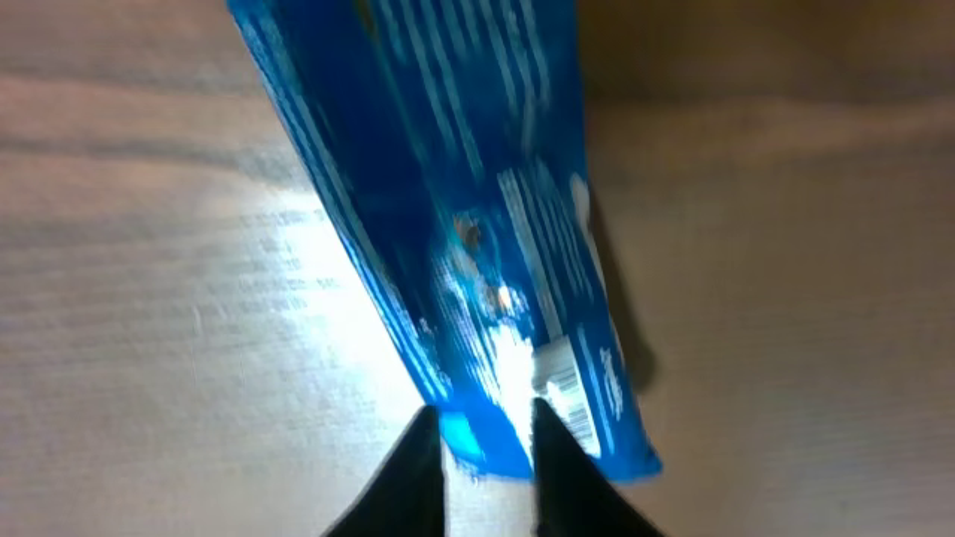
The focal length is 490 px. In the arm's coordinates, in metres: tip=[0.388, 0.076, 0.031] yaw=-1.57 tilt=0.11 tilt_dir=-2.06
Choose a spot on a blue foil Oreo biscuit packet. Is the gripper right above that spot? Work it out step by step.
Blue foil Oreo biscuit packet: at (423, 87)
Going straight down, the gripper lands at: (466, 389)
Error right in the picture ~ -0.007 m
Error up in the picture ~ 0.064 m
Picture right, in the arm's axes = (cos(yaw), sin(yaw)) = (cos(-1.57), sin(-1.57)) = (0.001, -1.000)
Picture up, in the arm's axes = (-sin(yaw), cos(yaw)) = (1.000, 0.001)
Move = error right * picture right + error up * picture up = -0.007 * (0.001, -1.000) + 0.064 * (1.000, 0.001) = (0.064, 0.007) m
Target = tip + move = (0.388, 0.076) + (0.064, 0.007) = (0.452, 0.083) m
Distance to move = sqrt(0.064**2 + 0.007**2) = 0.064 m
Lined up (within 0.02 m)? 0.064 >= 0.02, so no
